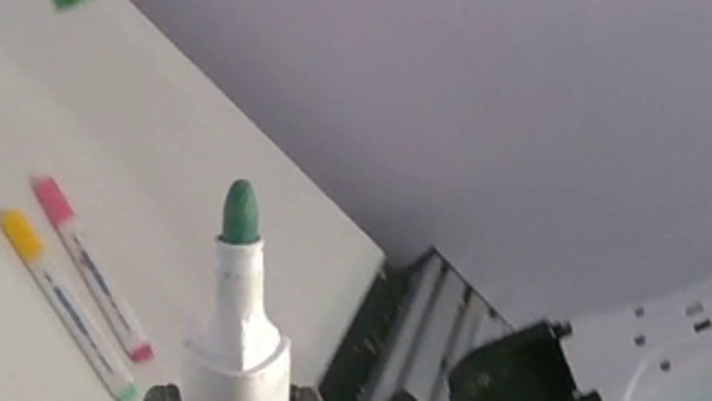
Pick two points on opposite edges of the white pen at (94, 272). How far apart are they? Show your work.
True size ≈ 12.4 cm
Endpoints: (40, 178), (145, 360)
Size in the image = √((145 - 40)² + (360 - 178)²) = 210 px
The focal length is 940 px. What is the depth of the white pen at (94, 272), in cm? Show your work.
Distance from the camera = focal length · true size / size in the image = 940 · 12.4 / 210 = 55.5 cm
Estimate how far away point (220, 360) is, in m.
0.107
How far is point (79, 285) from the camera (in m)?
0.517
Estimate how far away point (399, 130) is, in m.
0.766
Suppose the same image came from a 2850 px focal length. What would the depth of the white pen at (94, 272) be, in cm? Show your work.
Distance from the camera = focal length · true size / size in the image = 2850 · 12.4 / 210 = 168.3 cm
